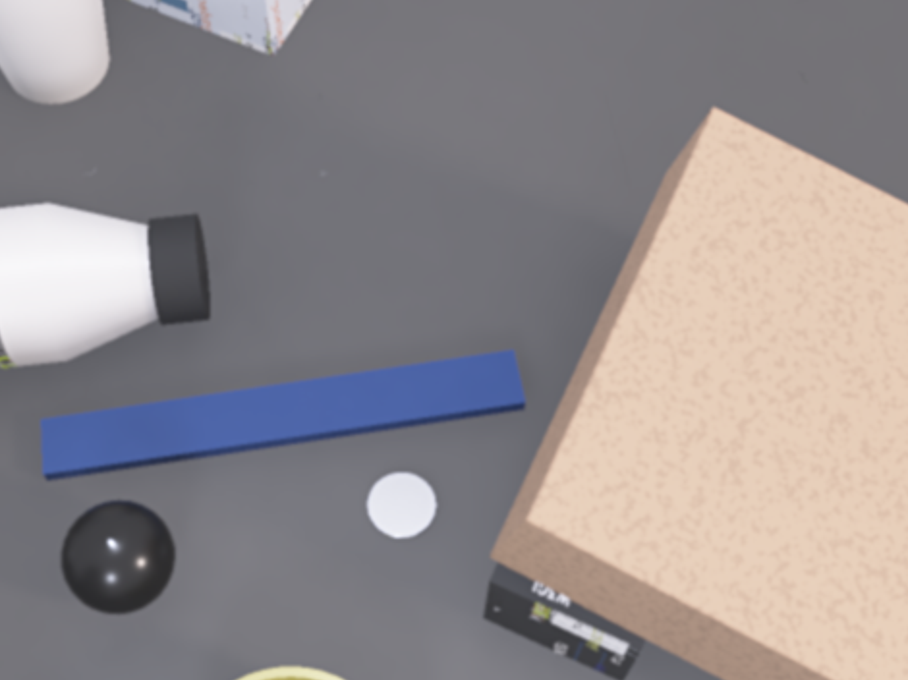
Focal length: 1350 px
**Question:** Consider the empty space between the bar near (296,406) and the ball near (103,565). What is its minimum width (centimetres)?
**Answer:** 1.7

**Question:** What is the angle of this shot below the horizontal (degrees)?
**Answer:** 63

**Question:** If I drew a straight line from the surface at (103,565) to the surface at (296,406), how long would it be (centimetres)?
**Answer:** 7.2

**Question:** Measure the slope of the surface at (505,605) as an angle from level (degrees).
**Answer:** 90

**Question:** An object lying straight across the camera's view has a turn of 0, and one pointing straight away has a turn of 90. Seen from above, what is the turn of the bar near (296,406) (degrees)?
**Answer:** 10

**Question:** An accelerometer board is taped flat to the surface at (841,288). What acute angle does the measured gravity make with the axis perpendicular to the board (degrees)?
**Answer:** 11

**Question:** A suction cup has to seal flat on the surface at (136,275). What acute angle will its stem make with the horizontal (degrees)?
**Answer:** 53

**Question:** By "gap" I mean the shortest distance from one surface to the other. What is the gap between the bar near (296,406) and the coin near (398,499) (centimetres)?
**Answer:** 1.4

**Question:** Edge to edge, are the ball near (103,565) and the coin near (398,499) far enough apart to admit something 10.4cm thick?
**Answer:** no

